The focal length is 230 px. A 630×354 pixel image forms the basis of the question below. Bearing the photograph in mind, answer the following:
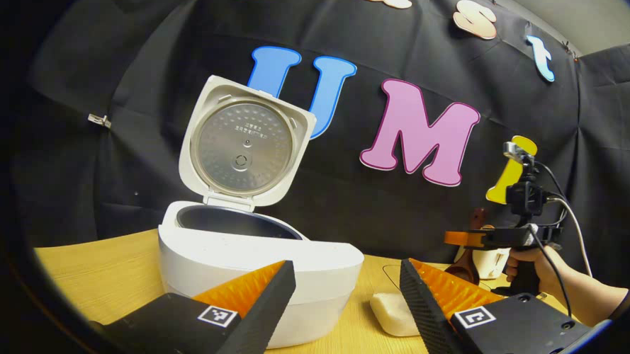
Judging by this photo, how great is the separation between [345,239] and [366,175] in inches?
9.91

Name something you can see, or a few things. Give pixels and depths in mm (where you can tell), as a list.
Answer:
- white chopstick holder [490, 263]: 566 mm
- white rice cooker [257, 262]: 175 mm
- table [94, 276]

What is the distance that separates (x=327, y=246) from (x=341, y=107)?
0.50 meters

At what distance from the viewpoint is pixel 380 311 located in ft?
1.03

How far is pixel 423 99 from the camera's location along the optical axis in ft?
1.96

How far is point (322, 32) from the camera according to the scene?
59.8 cm

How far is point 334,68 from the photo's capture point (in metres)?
0.61

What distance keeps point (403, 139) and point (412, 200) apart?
218 millimetres

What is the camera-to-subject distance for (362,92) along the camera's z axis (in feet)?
2.02

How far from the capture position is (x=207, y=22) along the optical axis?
0.59 metres

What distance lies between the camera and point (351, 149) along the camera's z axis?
0.65 meters

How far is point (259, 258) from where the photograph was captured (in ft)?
0.60

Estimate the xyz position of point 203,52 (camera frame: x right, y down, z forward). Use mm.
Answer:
(-410, -473, 613)

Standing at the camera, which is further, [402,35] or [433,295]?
[402,35]

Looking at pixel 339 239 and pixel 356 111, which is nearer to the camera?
pixel 356 111

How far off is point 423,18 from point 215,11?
2.598 ft

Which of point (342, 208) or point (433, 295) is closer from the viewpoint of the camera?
point (433, 295)

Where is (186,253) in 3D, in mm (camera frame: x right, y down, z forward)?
(-102, 68, 149)
